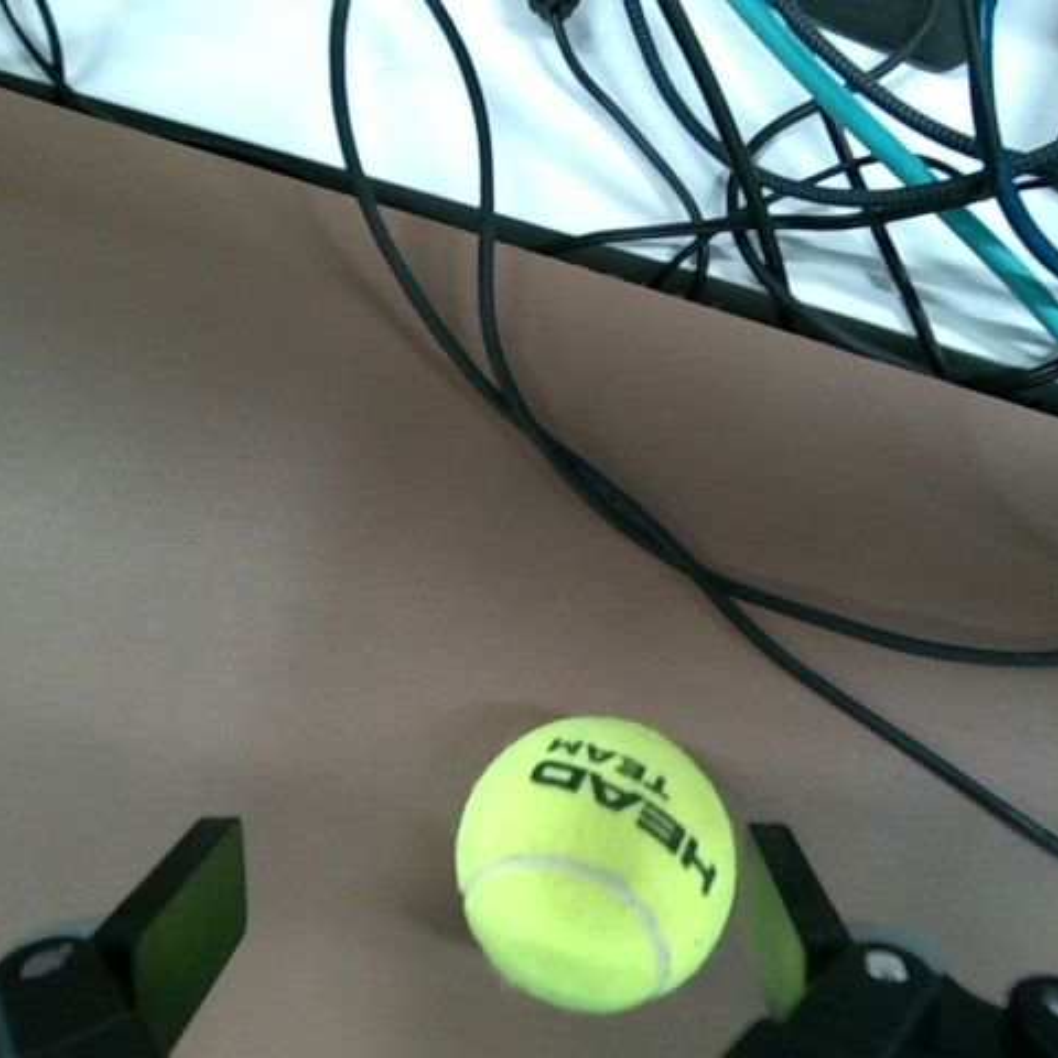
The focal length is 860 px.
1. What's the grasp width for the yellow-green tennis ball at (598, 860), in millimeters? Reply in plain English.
Width-wise, the yellow-green tennis ball at (598, 860) comes in at 65 mm.
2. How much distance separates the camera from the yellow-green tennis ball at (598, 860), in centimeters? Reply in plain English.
In camera coordinates, the yellow-green tennis ball at (598, 860) has a depth of 18.0 cm.
